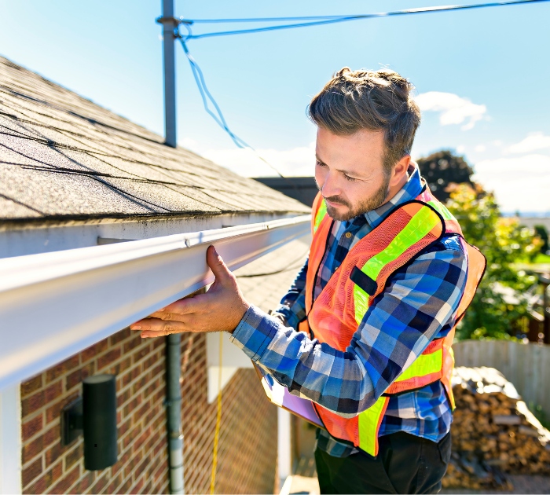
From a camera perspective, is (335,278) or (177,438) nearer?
(335,278)

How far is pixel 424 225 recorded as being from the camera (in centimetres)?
137

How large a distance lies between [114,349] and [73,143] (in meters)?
1.43

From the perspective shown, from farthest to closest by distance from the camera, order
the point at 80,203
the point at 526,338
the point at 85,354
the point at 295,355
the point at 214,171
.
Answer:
the point at 526,338, the point at 214,171, the point at 85,354, the point at 295,355, the point at 80,203

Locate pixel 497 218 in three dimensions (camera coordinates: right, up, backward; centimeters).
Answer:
(535, 71, -1012)

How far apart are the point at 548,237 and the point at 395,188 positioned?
39.2 meters

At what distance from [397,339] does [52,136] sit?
1.37 meters

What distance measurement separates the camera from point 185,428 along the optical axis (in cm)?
366

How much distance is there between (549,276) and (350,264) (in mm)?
11544

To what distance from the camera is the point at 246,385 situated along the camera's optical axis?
6.35m

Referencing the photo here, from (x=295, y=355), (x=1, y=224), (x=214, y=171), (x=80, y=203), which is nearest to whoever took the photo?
(x=1, y=224)

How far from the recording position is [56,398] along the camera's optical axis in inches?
82.3

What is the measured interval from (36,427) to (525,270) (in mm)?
10018

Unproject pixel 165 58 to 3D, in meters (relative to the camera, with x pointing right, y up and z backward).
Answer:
(-1.18, 2.03, -4.53)

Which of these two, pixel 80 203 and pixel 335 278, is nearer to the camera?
pixel 80 203

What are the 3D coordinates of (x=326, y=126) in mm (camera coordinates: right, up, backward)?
(175, 410, -1434)

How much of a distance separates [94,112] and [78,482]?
2629mm

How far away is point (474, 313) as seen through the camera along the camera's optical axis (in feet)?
30.0

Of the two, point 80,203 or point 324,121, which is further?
point 324,121

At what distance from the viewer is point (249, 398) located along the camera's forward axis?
6.43 meters

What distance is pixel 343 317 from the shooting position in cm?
147

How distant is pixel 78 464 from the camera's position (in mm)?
2281

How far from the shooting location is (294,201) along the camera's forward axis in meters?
5.98
